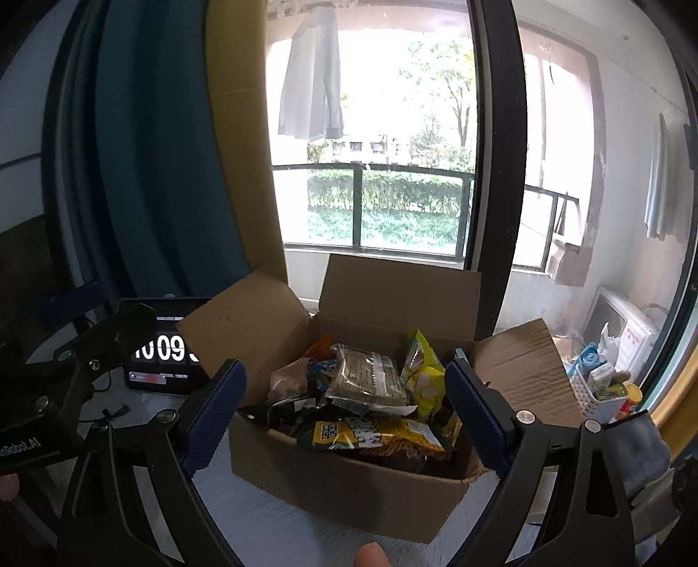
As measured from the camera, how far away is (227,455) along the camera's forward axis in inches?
12.44

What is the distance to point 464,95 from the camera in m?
1.32

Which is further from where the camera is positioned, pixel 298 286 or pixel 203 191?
pixel 298 286

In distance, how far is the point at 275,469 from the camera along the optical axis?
23.7 centimetres

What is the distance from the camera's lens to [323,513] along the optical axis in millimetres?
226

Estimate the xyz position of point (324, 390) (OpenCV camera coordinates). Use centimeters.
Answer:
(-3.0, 14.9, 36.5)

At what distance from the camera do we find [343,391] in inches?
11.29

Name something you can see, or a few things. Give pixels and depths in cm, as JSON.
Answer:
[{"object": "open cardboard box", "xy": [349, 484], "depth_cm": 20.9}, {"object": "yellow-green packet", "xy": [371, 434], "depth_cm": 24.9}, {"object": "yellow bag", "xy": [421, 375], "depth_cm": 31.5}, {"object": "clock display", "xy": [164, 353], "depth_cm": 39.4}]

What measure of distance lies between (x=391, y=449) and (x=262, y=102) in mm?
434

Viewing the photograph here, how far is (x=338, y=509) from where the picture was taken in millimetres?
218

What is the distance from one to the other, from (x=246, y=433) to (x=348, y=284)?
289mm

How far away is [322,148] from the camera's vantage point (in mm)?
1696

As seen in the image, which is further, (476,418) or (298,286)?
(298,286)

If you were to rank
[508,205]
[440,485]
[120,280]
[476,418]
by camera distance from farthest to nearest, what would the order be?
[120,280] → [508,205] → [440,485] → [476,418]

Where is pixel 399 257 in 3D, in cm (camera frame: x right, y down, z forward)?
(38.8, -20.1, 189.0)

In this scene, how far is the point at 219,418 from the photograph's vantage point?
8.3cm

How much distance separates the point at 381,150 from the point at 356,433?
174.9 cm

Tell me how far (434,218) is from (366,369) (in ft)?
5.45
